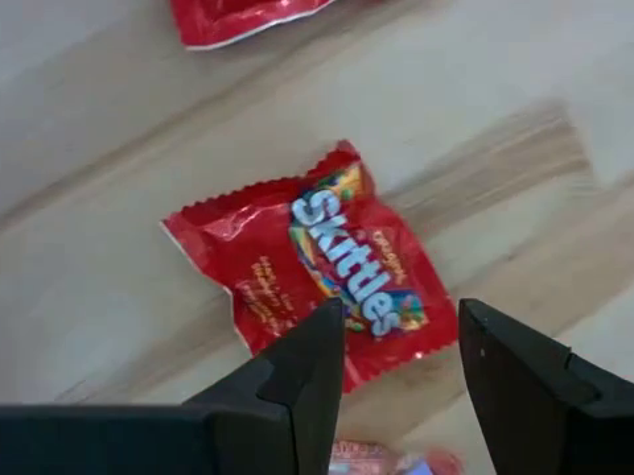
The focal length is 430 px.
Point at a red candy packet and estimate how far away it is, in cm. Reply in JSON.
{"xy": [297, 242], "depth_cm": 13.3}
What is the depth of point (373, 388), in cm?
16.2
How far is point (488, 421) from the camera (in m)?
0.088
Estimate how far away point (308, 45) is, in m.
0.137
